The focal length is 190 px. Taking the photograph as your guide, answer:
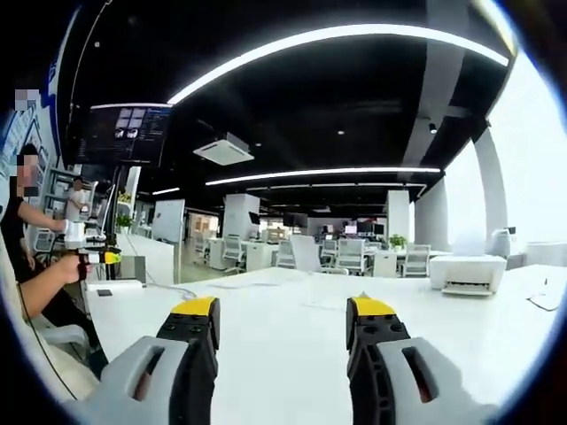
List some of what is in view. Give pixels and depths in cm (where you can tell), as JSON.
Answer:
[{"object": "bare white table", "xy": [283, 354], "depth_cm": 28.3}, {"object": "white printer", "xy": [467, 273]}, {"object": "small white block", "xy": [113, 285]}, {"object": "thin cable", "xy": [170, 286]}]

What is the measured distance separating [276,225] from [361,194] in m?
2.645

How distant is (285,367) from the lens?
0.787ft

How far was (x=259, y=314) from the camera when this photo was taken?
1.549 ft

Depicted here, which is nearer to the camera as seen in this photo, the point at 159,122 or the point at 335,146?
the point at 159,122

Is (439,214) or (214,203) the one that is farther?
(214,203)

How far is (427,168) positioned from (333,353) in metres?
4.568

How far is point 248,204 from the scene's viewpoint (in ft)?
16.782

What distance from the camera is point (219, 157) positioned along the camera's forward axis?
354.5 cm

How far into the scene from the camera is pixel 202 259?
4.680 meters

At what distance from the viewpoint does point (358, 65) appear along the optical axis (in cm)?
148.3

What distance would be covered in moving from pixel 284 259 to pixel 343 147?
254.2 cm

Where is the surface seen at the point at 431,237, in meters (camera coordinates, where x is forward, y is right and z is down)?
(3.847, 4.027, 0.606)

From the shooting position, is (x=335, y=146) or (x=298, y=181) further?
(x=298, y=181)

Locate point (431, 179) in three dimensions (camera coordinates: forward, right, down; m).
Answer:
(3.981, 4.176, -1.020)

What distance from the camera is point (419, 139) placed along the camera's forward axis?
2568 millimetres

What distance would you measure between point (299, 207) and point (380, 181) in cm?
249.6

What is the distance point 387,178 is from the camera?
452.3 cm
